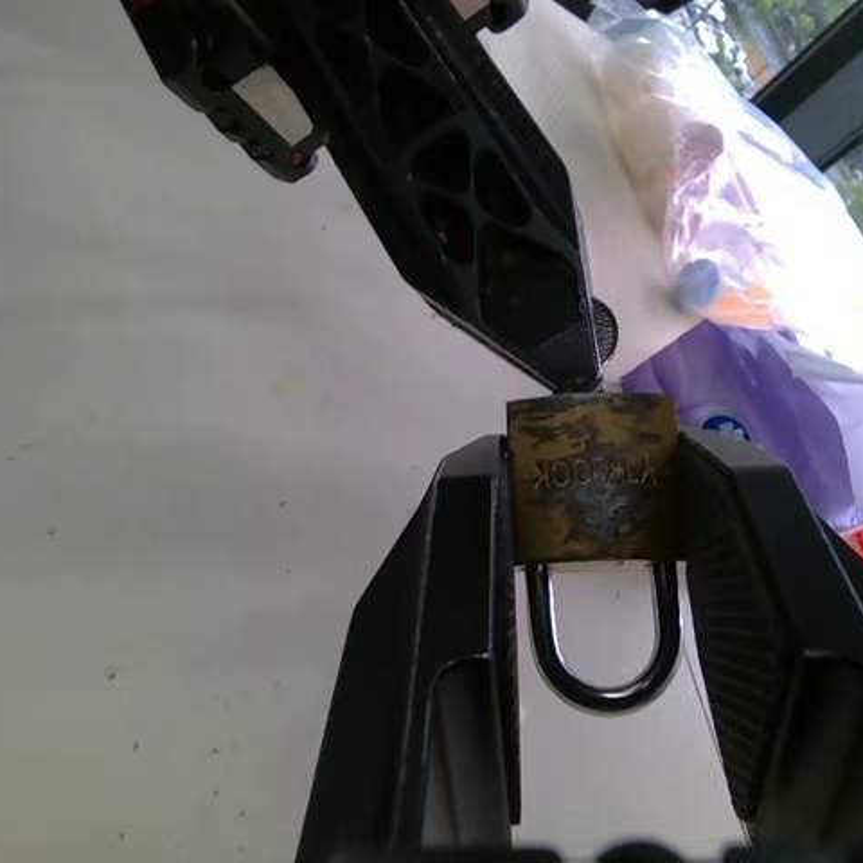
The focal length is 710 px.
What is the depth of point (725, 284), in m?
0.400
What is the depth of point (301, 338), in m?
0.236
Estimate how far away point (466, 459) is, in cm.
9.4
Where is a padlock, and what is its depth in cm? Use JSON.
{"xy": [597, 484], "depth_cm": 9.4}
